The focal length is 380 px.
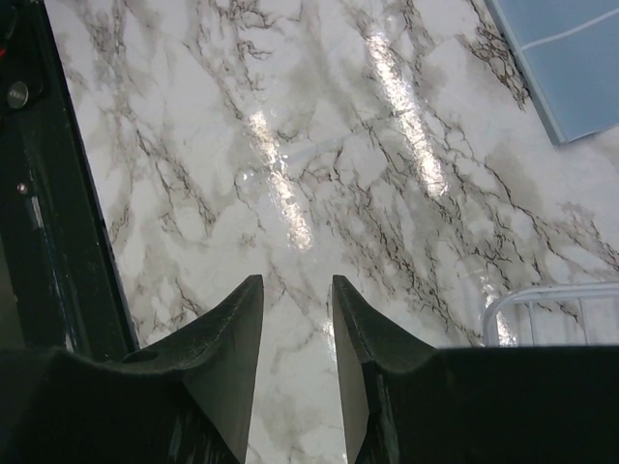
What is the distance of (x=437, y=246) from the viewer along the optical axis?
283 mm

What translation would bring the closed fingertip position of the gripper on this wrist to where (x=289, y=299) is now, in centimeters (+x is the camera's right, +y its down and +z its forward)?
(-1.3, 3.4, 16.7)

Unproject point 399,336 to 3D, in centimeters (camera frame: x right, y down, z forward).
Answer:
(2.0, 2.3, 8.6)

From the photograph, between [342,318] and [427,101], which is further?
[427,101]

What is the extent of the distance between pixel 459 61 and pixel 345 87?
8.8cm

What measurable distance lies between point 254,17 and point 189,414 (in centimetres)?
35.1

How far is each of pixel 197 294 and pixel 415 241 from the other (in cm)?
19.6

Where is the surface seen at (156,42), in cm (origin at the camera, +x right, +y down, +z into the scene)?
(-15.1, -18.6, 36.4)

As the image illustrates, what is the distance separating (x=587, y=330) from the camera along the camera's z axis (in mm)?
252

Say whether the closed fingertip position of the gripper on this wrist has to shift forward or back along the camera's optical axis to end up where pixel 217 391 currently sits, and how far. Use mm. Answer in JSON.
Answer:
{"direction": "back", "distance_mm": 69}

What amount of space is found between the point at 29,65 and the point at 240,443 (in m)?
0.479

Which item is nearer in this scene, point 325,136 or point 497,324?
point 497,324

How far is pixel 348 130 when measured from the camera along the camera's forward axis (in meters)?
0.305

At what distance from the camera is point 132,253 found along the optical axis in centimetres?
36.5

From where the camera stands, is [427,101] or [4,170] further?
[4,170]

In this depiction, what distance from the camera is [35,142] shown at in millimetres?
404

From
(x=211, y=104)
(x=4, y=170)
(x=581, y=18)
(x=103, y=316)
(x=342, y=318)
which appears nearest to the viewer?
(x=342, y=318)

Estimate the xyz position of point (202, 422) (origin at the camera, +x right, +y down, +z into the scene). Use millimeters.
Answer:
(-20, 35, 70)

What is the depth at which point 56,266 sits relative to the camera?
392 millimetres

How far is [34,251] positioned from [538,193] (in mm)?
476

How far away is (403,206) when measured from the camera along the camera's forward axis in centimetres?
29.1

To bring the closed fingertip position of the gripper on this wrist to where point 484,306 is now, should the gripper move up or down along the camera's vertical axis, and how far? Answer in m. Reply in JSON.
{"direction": "down", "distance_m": 0.033}

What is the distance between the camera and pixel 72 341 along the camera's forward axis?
1.250 feet

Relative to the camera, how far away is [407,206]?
29.0 cm

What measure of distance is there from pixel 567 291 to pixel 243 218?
0.825ft

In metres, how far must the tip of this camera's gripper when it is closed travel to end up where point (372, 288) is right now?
0.158

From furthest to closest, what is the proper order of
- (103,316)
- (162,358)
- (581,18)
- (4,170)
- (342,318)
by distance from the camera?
(4,170), (103,316), (581,18), (342,318), (162,358)
